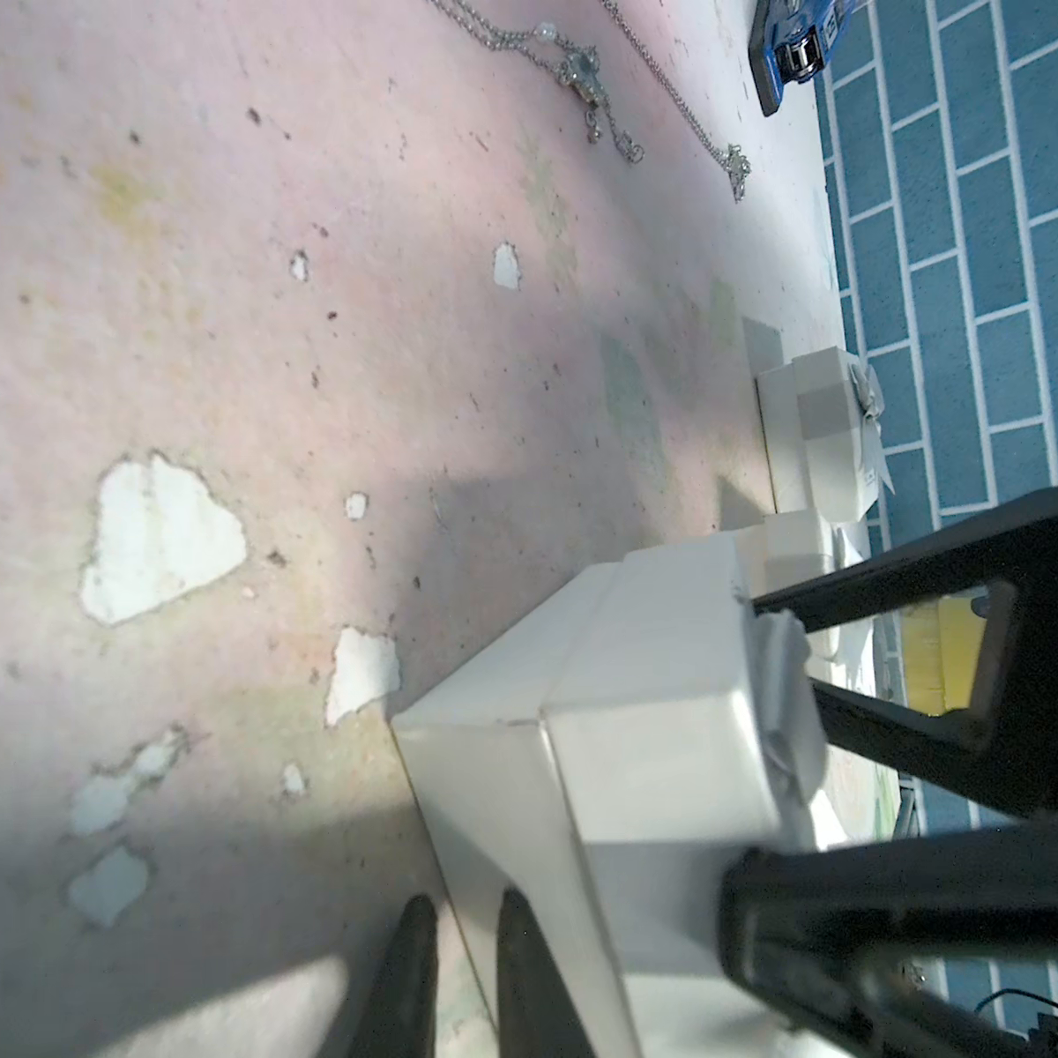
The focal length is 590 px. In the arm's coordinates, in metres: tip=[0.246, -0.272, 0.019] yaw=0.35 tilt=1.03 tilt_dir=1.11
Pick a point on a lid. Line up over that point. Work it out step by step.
Lid: pixel (644, 698)
Going straight down, the gripper lands at: (466, 903)
Error right in the image ≈ -0.006 m (measured parallel to the ground, though from here the point appears right of the landing spot)
Error up in the image ≈ 0.031 m
Image right, in the arm's axes = (cos(yaw), sin(yaw)) = (cos(0.35), sin(0.35)) = (0.939, 0.343)
Image up, in the arm's axes = (-sin(yaw), cos(yaw)) = (-0.343, 0.939)
Move = error right × image right + error up × image up = -0.006 × (0.939, 0.343) + 0.031 × (-0.343, 0.939) = (-0.016, 0.027) m
Target = tip + move = (0.246, -0.272) + (-0.016, 0.027) = (0.230, -0.245) m
Distance to move = √((-0.016)² + 0.027²) = 0.031 m
Lined up before moving (within 0.02 m)? 0.031 ≥ 0.02, so no
